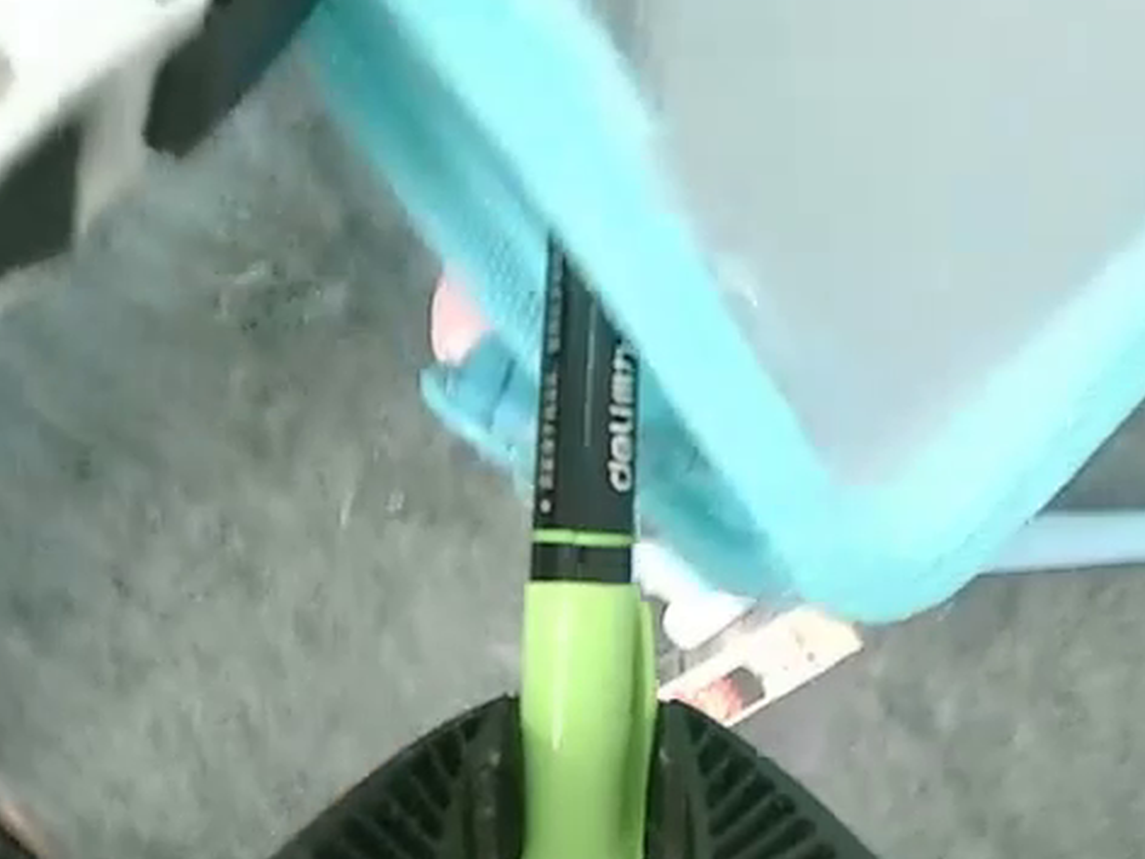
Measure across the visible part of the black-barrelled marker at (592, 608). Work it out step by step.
True span ≈ 1.6 cm
Opposite edges: (524, 607), (648, 609)
Apparent span = √((648 - 524)² + (609 - 607)²) = 124 px
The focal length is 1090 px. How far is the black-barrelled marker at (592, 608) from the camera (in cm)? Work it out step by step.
Depth = focal length · true span / apparent span = 1090 · 1.6 / 124 = 14.1 cm
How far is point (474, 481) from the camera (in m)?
0.235
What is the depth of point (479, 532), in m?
0.239
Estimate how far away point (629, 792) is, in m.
0.134
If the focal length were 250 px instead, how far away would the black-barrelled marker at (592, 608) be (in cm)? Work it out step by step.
Depth = focal length · true span / apparent span = 250 · 1.6 / 124 = 3.2 cm
